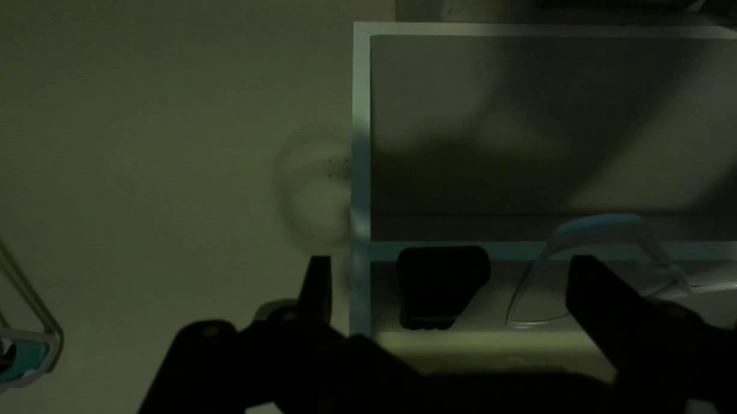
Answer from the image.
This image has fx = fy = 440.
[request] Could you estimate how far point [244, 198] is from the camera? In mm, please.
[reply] 683
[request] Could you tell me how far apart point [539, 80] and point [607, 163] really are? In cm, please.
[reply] 21.2
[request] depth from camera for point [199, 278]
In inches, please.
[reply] 26.0
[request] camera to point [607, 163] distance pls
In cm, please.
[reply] 54.8
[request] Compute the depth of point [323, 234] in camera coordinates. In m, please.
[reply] 0.683
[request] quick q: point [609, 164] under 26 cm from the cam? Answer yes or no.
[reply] no
